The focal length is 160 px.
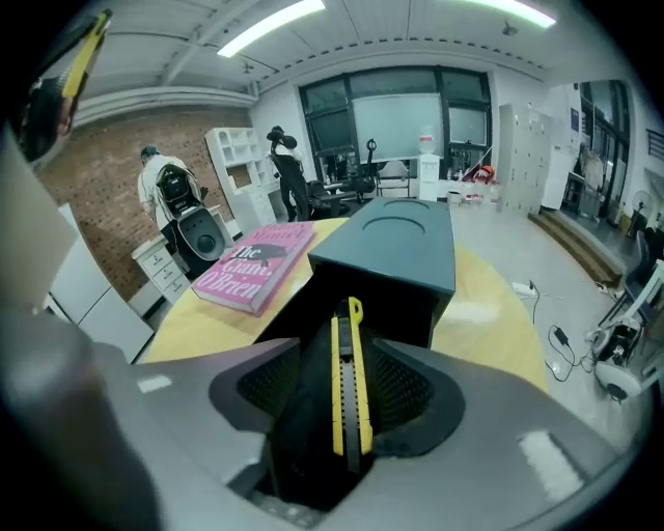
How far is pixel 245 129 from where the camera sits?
2.100 meters

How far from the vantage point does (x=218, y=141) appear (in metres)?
1.686

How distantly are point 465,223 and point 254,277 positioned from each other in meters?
2.440

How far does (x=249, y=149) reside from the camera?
7.601 feet

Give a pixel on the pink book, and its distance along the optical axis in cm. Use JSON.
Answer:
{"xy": [254, 264], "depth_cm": 24.1}

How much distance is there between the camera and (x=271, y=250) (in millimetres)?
273

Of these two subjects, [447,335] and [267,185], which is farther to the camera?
[267,185]

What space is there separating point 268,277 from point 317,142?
3.538m

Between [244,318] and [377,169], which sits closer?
[244,318]

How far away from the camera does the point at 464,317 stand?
15.5 centimetres

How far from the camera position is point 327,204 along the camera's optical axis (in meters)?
1.200

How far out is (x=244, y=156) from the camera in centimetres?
226.6

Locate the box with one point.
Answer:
(399, 244)

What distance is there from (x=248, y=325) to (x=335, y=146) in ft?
11.414

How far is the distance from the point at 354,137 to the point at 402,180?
122.8 centimetres

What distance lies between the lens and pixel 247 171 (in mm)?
2560

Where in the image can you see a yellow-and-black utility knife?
(348,374)

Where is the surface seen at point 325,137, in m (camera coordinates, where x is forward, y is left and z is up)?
(2.625, 0.175, 2.511)

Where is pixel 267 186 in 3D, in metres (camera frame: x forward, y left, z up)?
(2.402, 1.143, 1.321)

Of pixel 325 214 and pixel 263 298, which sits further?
pixel 325 214
